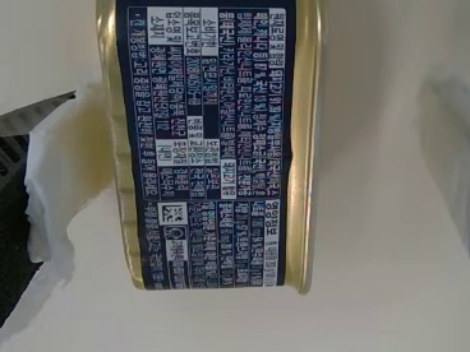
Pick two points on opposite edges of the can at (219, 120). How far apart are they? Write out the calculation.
Physical span ≈ 4.8 cm
Opposite edges: (110, 120), (318, 120)
Span in pixels = 318 - 110 = 208 px
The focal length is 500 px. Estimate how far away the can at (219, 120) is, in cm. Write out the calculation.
Depth = focal length * physical span / span in pixels = 500 * 4.8 / 208 = 11.5 cm
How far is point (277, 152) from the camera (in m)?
0.121
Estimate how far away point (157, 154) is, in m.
0.117
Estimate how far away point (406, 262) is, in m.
0.216
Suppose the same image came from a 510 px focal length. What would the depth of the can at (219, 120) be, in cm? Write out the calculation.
Depth = focal length * physical span / span in pixels = 510 * 4.8 / 208 = 11.8 cm
